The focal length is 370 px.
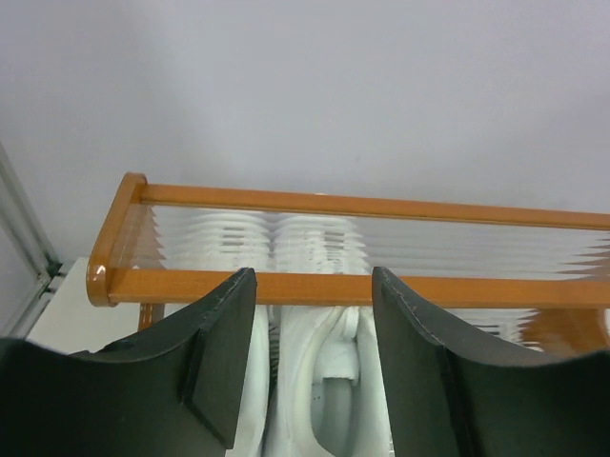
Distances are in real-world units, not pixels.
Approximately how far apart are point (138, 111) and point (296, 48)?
18.4 centimetres

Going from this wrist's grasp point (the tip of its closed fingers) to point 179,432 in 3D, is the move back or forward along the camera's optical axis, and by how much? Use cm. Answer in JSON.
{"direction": "back", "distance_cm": 7.9}

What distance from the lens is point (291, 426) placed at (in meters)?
0.21

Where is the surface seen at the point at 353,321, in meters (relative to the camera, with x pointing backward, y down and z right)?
(-0.256, 0.063, 0.030)

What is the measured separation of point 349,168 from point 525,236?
196mm

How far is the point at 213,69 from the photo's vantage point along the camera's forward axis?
1.174ft

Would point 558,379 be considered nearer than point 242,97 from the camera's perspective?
Yes

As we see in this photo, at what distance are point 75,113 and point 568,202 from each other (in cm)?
57.8

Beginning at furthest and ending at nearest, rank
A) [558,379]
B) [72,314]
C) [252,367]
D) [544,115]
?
[72,314] > [544,115] > [252,367] > [558,379]

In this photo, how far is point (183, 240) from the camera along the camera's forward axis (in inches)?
10.80

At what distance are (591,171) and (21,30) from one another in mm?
602

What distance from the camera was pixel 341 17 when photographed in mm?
319

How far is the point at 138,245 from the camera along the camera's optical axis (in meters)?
0.26

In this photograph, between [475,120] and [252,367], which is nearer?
[252,367]

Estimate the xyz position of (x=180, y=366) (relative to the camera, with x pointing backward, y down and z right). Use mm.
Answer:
(-68, 25, -24)

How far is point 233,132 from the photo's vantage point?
406 mm

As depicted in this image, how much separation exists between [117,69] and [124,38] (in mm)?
34

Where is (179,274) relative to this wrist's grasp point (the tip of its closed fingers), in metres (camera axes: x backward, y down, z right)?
(-0.086, 0.010, -0.084)

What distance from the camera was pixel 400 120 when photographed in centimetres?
38.5

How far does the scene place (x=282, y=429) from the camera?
0.22 metres

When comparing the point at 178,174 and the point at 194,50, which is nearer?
the point at 194,50

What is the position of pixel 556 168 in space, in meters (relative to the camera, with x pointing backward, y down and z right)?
(-0.414, -0.069, 0.277)

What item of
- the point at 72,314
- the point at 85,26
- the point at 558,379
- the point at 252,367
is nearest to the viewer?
the point at 558,379

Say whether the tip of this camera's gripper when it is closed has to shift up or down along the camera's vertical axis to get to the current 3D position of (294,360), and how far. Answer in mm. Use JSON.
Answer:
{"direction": "down", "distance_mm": 66}

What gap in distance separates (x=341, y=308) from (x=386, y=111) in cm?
22.1

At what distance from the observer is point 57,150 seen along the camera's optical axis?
1.432 feet

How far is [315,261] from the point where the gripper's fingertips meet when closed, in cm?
12.6
